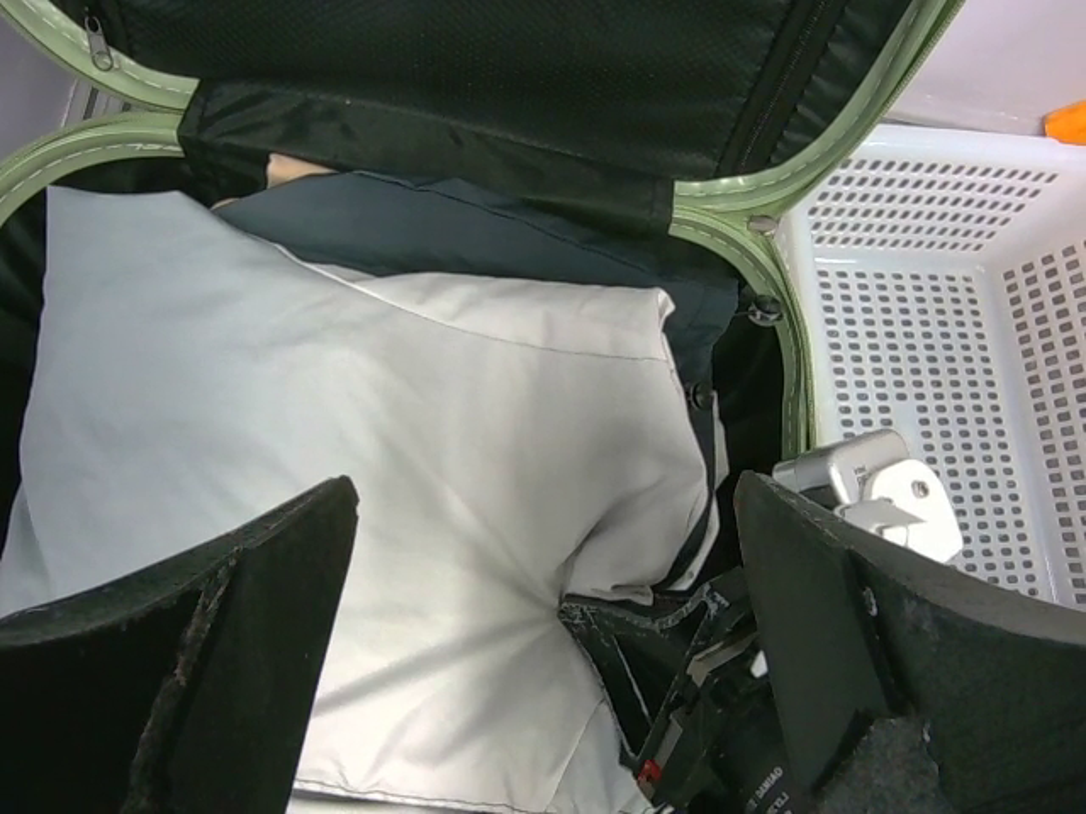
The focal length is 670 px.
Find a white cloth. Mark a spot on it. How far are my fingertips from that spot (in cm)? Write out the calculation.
Where the fingertips would meet: at (545, 492), depth ≈ 14.9 cm
White cloth: at (258, 363), depth ≈ 30.0 cm
Ahead = object depth - fingertip depth = 30.0 - 14.9 = 15.1 cm
Right of the fingertips ≈ -13.1 cm
Down from the fingertips ≈ -3.9 cm
Straight-line distance = sqrt(ahead^2 + right^2 + down^2) = sqrt(15.1^2 + (-13.1)^2 + (-3.9)^2) = 20.4 cm
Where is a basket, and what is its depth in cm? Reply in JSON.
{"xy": [934, 255], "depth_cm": 51.1}
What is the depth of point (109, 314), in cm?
31.4
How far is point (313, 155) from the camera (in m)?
0.328
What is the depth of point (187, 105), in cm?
32.6
